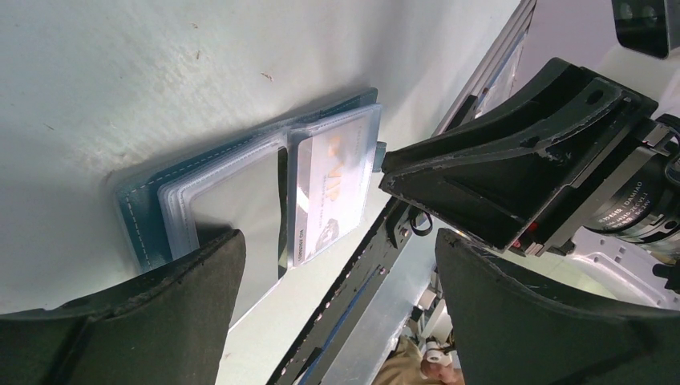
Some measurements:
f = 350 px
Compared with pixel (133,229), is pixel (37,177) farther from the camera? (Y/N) N
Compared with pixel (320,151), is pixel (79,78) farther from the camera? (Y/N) N
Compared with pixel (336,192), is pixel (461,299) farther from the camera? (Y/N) N
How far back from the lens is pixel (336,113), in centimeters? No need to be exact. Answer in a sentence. It's about 19 cm away.
